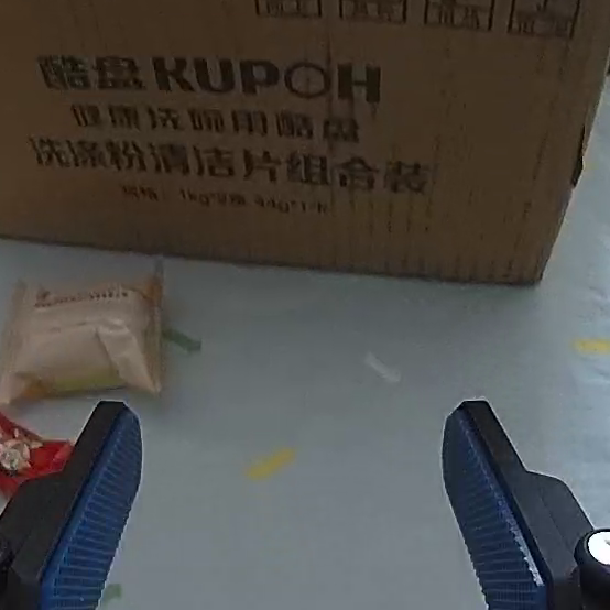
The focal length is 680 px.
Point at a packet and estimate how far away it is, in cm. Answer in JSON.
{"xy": [85, 339], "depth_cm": 20.2}
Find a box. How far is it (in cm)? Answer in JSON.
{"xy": [272, 47], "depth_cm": 17.5}
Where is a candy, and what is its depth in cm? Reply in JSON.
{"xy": [2, 449], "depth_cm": 18.9}
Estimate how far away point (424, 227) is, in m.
0.219
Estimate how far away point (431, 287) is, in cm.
23.9
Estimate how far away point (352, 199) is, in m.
0.214
